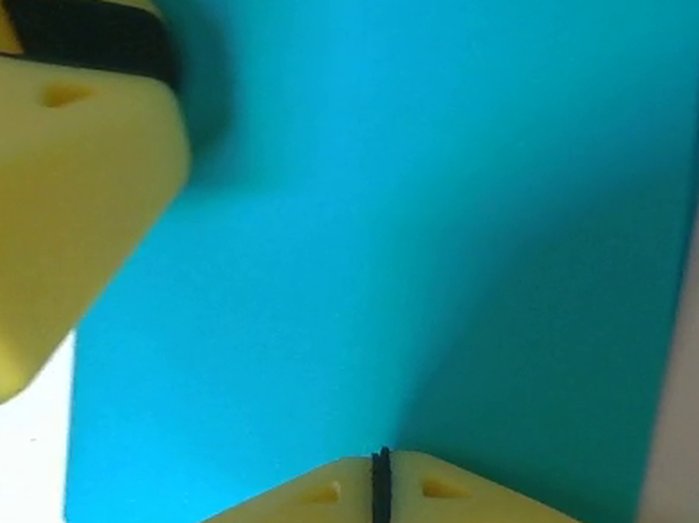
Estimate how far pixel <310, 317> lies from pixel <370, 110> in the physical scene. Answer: 3.1 centimetres
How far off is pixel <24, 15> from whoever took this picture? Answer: 9.4 centimetres
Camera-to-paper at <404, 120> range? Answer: 8.8 centimetres
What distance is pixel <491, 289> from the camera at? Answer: 8.6 centimetres
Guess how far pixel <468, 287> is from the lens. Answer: 8.7 centimetres
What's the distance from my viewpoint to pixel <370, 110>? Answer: 9.0 centimetres
